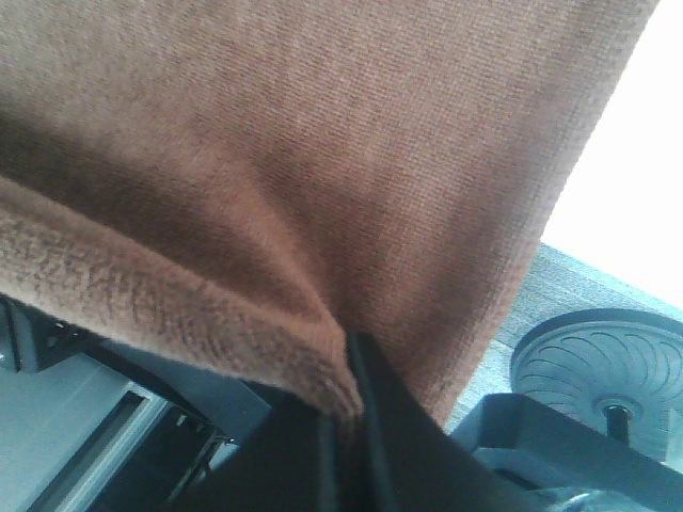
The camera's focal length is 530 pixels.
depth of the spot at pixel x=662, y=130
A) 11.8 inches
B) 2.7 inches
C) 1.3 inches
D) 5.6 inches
D
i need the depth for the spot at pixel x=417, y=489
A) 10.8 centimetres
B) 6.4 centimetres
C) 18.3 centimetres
B
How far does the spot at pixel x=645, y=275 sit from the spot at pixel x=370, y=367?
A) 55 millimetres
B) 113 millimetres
B
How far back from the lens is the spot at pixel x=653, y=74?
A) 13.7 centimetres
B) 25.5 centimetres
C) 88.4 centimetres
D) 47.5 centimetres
A
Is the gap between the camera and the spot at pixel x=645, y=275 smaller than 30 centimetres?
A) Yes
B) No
A
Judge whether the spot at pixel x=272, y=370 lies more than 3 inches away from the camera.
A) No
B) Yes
B
